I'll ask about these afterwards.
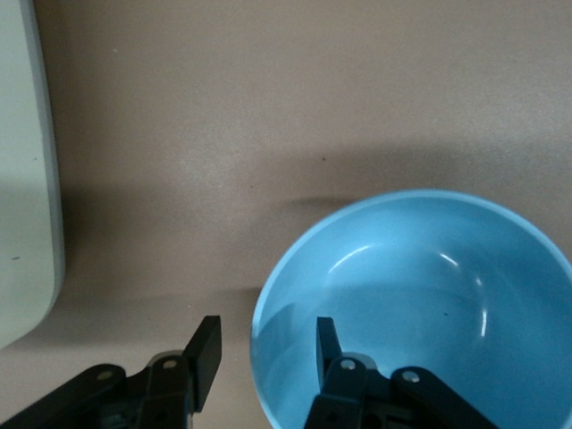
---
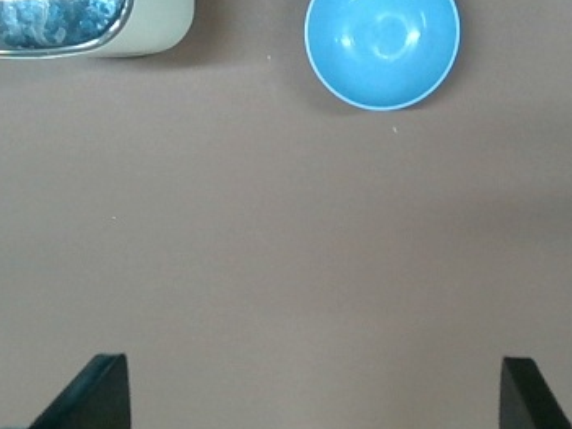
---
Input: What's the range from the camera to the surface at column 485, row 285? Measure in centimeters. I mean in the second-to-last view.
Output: The depth is 17.5 centimetres.
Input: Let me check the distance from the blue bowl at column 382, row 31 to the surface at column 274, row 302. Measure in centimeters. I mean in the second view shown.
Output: Straight line: 29.1 centimetres.
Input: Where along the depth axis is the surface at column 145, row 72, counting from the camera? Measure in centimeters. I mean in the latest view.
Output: That's 62.2 centimetres.
